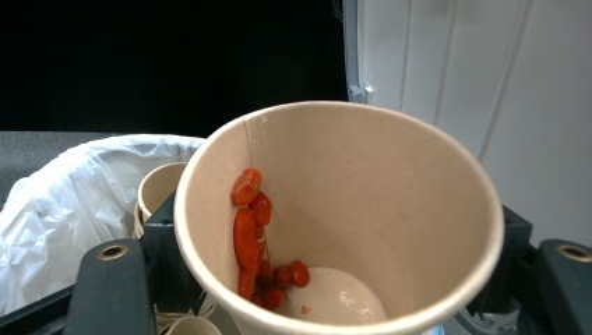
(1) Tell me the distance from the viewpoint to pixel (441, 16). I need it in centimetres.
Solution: Approximately 12.5 centimetres.
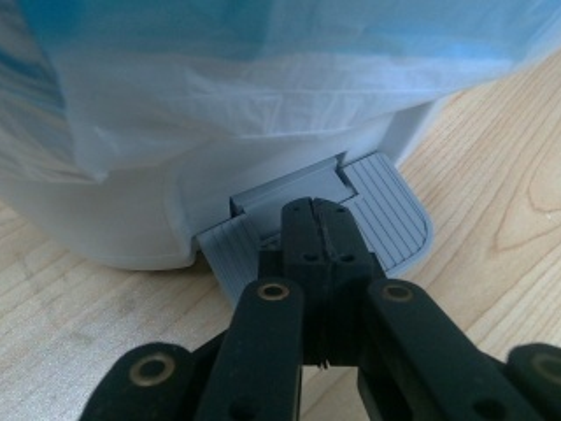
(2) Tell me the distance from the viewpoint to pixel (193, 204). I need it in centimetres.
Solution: Approximately 10.2 centimetres.
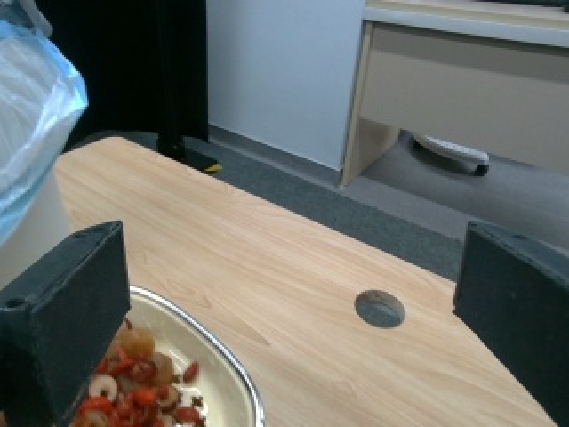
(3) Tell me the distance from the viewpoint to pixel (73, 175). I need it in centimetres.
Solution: Approximately 56.9 centimetres.
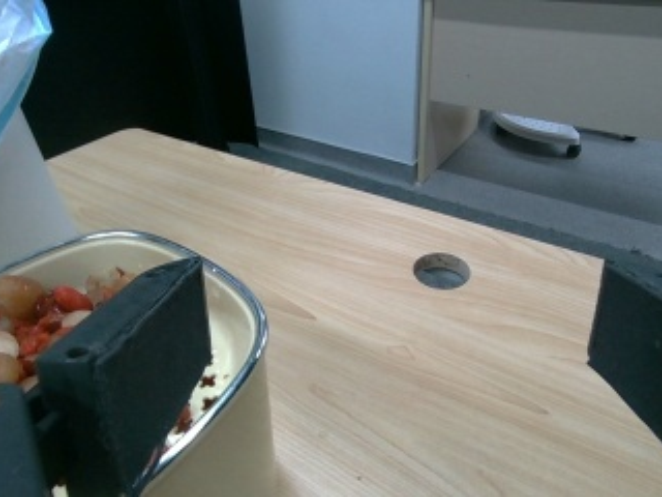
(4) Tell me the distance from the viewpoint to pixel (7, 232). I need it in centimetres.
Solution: Approximately 30.6 centimetres.
